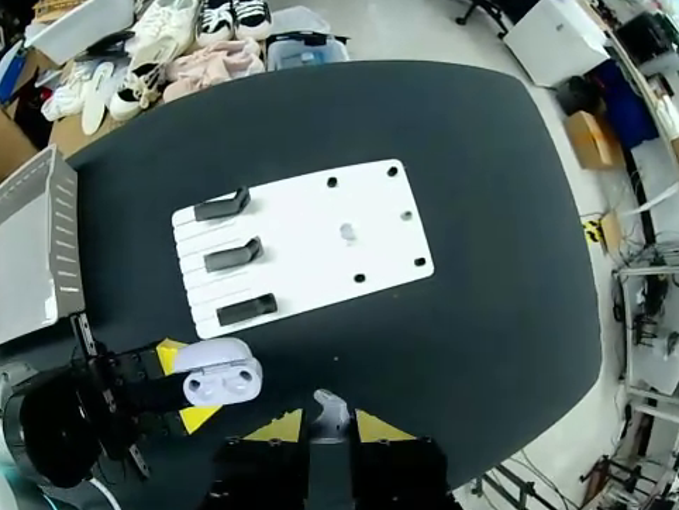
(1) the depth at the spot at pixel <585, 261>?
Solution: about 17.3 inches
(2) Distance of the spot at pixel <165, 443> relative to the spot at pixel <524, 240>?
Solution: about 24.0 inches
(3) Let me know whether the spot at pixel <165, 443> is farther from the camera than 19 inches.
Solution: no
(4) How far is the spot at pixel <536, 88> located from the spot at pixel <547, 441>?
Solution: about 92.1 inches
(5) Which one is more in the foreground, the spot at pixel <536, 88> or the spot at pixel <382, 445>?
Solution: the spot at pixel <382, 445>
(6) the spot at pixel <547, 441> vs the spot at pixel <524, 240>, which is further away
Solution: the spot at pixel <547, 441>
